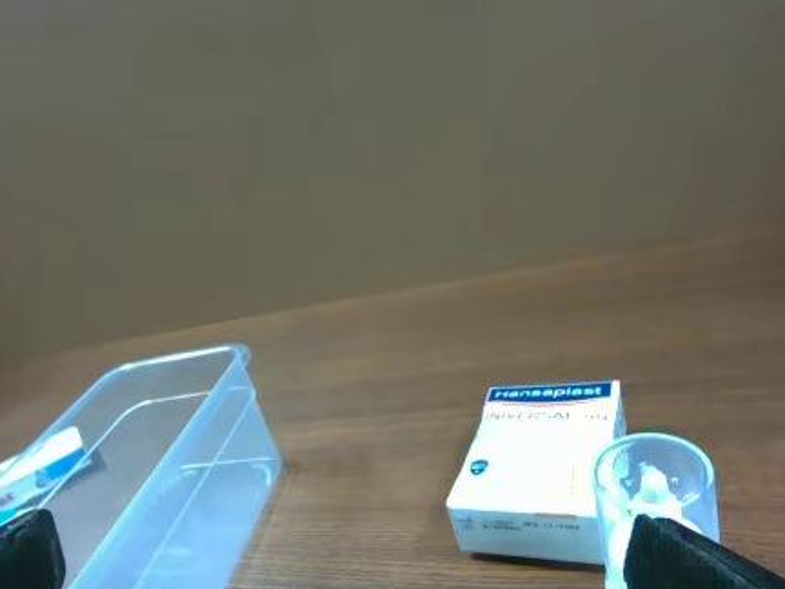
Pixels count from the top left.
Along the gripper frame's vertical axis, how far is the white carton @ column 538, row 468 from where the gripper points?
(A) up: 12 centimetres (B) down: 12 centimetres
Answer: B
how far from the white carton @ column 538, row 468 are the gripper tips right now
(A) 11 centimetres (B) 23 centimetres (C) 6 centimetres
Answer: B
